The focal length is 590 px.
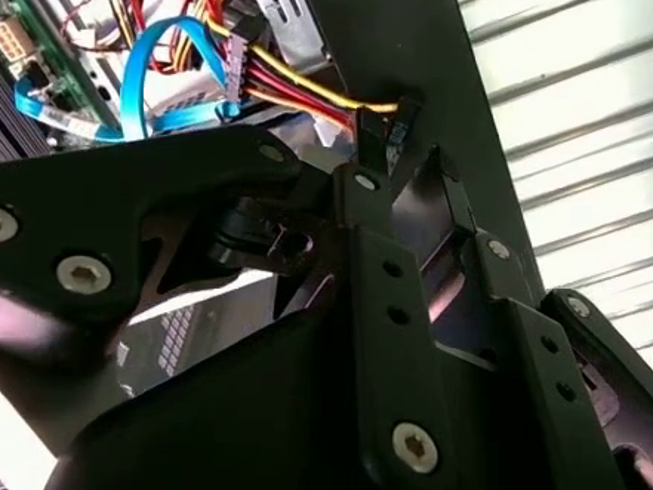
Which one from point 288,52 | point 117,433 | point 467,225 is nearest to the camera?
point 117,433

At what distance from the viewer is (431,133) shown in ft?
0.542

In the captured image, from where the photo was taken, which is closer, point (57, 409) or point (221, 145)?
point (57, 409)

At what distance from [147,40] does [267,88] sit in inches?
1.83

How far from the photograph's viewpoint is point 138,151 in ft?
0.313

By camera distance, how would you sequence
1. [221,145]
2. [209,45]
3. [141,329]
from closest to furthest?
[221,145] < [209,45] < [141,329]

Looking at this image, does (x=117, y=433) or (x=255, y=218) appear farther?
(x=255, y=218)

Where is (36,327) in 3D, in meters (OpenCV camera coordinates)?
(-0.034, 0.010, 0.070)

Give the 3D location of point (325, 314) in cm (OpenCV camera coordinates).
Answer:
(0.0, 1.0, 9.0)

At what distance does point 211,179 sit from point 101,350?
0.035 m

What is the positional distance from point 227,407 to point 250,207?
1.90 inches

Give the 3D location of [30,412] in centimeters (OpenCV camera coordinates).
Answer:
(-3.4, 1.9, 7.0)

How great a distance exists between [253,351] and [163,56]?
0.833 ft

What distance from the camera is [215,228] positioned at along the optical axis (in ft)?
0.366

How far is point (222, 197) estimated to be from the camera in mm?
104

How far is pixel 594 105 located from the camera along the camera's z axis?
1.126 feet

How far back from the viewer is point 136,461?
0.204 ft

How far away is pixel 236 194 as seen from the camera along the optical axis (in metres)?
0.107

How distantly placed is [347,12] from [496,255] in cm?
7.3

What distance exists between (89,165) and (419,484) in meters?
0.064

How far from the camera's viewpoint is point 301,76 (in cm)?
15.4

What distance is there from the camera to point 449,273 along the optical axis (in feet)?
0.422

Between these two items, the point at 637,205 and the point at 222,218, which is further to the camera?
the point at 637,205
